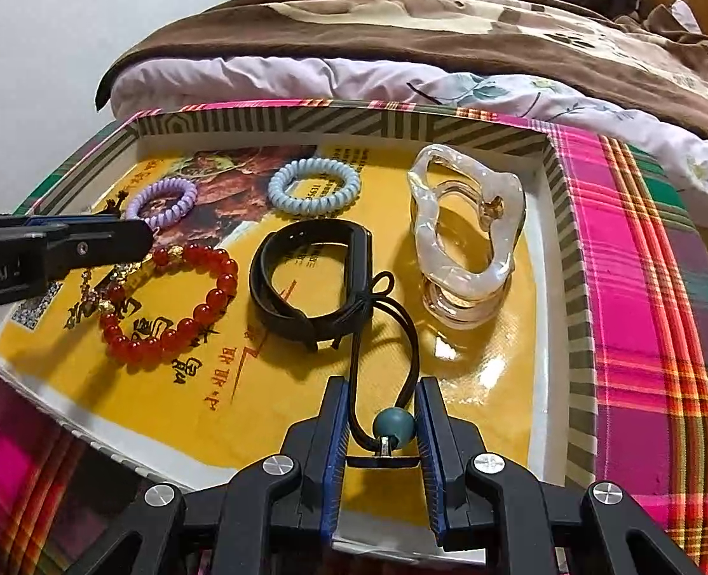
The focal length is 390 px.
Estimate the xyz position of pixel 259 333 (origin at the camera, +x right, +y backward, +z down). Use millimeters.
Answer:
(-40, -163, 19)

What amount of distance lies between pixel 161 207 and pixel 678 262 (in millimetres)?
331

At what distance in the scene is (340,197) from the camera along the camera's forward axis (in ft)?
0.685

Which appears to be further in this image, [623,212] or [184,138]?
[184,138]

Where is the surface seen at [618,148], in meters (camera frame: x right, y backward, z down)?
(0.225, -0.264, -0.121)

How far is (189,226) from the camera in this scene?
0.216m

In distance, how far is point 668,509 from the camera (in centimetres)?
9.5

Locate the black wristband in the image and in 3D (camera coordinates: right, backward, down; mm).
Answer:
(313,284), at (-19, -179, -1)

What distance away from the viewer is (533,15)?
2.937ft

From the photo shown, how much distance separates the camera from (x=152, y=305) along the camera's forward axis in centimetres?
17.7

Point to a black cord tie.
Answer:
(382, 323)

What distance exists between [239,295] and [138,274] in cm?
6.6

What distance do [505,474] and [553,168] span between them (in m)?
0.176

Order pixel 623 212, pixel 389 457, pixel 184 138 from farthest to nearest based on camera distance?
pixel 184 138
pixel 623 212
pixel 389 457

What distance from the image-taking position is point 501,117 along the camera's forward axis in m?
0.297

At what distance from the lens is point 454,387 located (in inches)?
5.59

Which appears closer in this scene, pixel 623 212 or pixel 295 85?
pixel 623 212

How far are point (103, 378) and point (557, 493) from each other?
18.2 centimetres

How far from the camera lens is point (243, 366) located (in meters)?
0.153
